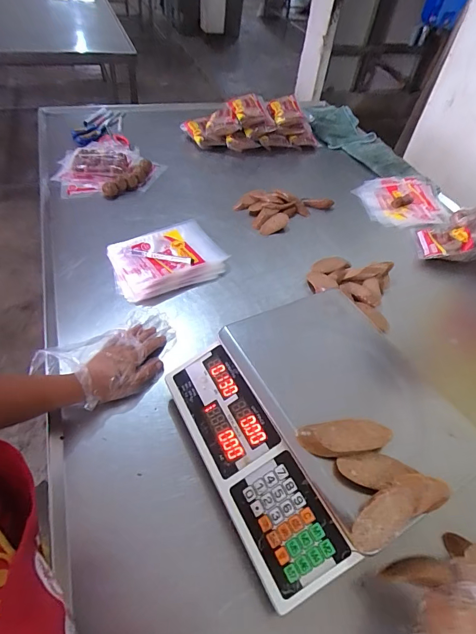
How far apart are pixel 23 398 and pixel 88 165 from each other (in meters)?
0.659

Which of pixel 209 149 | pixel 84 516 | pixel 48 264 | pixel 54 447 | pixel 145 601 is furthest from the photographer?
pixel 209 149

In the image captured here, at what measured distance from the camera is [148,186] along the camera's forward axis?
937 millimetres

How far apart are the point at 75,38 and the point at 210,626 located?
247.0cm

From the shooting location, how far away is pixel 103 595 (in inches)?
16.10

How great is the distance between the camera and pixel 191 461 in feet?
1.653

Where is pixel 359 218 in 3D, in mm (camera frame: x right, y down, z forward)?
(330, -268, 993)

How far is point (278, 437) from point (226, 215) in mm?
607

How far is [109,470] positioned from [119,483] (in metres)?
0.023

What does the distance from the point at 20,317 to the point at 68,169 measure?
3.229 ft

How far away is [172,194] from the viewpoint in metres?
0.922

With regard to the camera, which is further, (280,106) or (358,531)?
(280,106)

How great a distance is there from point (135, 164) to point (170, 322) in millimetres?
546

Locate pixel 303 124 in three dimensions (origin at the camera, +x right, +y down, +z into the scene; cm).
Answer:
(21.0, -61.9, 116.7)

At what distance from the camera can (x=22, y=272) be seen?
5.719 feet

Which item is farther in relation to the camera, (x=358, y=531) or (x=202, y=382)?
(x=202, y=382)

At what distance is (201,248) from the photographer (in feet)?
2.572

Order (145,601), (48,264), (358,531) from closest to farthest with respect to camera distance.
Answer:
(358,531)
(145,601)
(48,264)

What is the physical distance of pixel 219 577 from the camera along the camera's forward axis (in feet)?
1.386

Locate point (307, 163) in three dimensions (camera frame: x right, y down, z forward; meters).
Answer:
(0.225, -0.499, 1.184)

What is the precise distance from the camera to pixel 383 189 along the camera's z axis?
3.544 ft

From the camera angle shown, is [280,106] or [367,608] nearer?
[367,608]

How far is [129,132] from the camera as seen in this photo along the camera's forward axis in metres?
1.149
